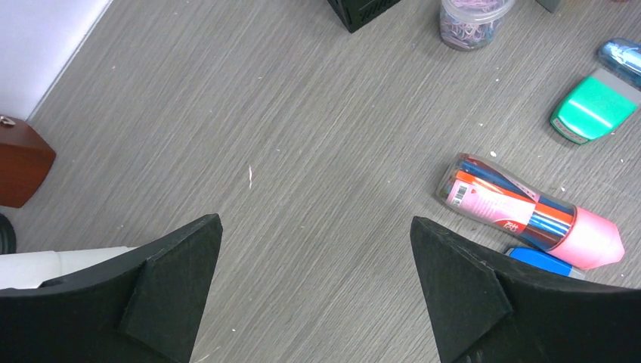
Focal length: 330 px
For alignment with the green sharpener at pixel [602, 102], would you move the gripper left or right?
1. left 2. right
2. right
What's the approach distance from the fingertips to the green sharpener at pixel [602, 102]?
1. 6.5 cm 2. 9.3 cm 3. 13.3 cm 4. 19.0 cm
3. 13.3 cm
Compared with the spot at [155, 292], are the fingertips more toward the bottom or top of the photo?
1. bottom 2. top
2. top
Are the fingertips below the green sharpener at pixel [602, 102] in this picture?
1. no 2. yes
2. yes
